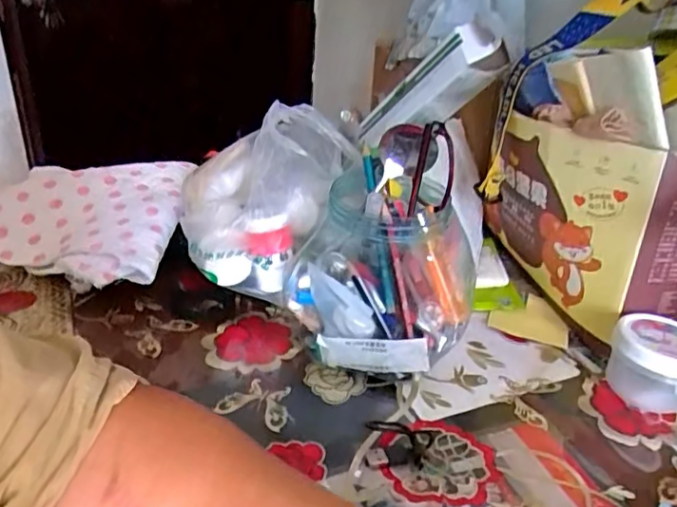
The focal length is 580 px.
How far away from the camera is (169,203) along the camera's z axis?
55.8 centimetres

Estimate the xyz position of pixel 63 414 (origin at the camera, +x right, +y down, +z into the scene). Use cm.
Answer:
(-13.3, 7.8, 28.0)

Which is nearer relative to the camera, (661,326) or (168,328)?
(661,326)

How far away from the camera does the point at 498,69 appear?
20.38 inches

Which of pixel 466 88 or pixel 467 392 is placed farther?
pixel 466 88

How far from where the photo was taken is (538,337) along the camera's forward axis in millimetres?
502

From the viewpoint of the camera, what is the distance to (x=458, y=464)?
0.381 m

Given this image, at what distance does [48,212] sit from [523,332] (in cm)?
45.2

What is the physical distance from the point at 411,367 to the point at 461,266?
0.334 feet

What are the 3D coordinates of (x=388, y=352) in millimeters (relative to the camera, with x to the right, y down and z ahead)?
(37, 74, 430)

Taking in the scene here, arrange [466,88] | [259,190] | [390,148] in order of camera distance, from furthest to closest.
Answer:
[466,88] → [259,190] → [390,148]

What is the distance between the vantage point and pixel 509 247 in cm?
60.1

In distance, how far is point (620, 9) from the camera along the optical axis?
483mm

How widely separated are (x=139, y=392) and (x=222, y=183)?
0.789 ft

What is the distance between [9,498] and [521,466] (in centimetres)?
29.7

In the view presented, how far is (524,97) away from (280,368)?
30.7cm

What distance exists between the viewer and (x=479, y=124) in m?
0.729

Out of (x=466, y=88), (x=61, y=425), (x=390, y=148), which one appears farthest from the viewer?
(x=466, y=88)

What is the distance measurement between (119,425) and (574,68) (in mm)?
392

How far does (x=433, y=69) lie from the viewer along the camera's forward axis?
51.0cm

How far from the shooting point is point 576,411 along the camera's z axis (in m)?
0.427

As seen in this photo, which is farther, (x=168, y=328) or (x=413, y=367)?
(x=168, y=328)

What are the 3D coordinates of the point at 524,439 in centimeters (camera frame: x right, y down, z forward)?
(12.9, 12.9, 40.2)
